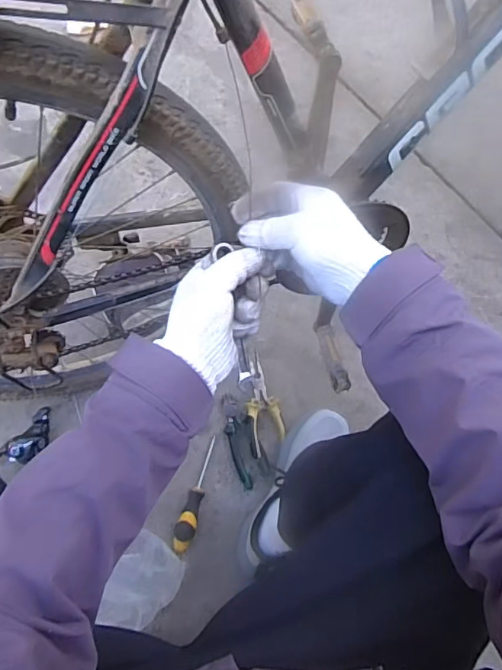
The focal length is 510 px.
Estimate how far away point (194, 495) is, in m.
0.888
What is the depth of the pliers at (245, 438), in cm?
94.0
